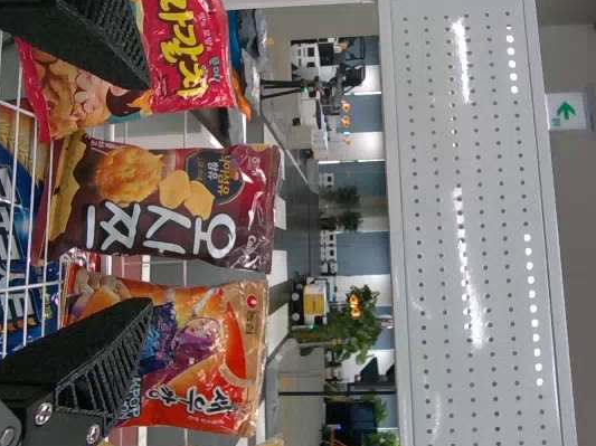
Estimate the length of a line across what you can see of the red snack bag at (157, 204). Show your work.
Physical span ≈ 24.1 cm
Endpoints: (43, 197), (273, 212)
Span in pixels = √((273 − 43)² + (212 − 197)²) = 230 px
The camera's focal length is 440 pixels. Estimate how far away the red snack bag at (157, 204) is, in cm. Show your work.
Distance = focal length × physical span ÷ span in pixels = 440 × 24.1 ÷ 230 = 46.1 cm
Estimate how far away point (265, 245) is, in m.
0.53
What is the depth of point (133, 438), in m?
0.49
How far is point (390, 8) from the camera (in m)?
0.53
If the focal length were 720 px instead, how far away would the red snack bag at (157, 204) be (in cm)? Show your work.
Distance = focal length × physical span ÷ span in pixels = 720 × 24.1 ÷ 230 = 75.4 cm
